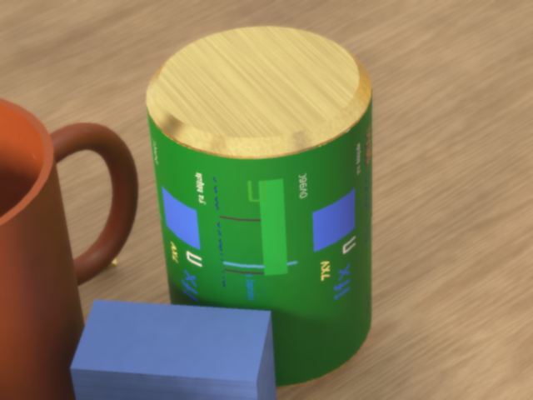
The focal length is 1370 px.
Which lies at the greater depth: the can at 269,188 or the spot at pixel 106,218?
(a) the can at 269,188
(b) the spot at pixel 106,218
(b)
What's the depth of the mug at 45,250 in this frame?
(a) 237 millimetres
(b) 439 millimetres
(b)
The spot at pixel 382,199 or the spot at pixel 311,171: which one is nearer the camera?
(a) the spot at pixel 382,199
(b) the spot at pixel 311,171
(b)
